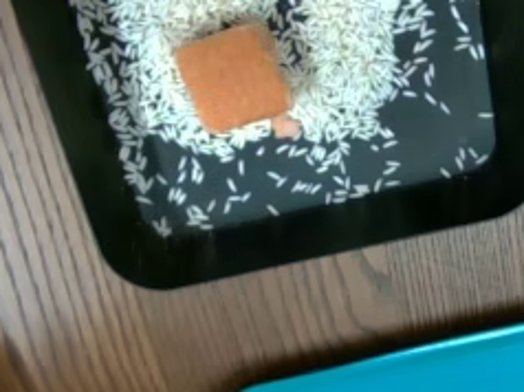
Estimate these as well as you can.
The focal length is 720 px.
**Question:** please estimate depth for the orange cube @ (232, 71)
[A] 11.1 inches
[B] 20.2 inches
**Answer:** A

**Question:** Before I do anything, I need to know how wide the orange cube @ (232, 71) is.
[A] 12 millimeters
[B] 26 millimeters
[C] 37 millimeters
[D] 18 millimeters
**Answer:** C

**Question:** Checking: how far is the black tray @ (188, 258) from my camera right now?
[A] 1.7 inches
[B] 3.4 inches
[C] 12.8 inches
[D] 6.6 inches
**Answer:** C

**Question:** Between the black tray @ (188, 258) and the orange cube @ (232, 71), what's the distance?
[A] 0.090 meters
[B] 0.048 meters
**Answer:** A

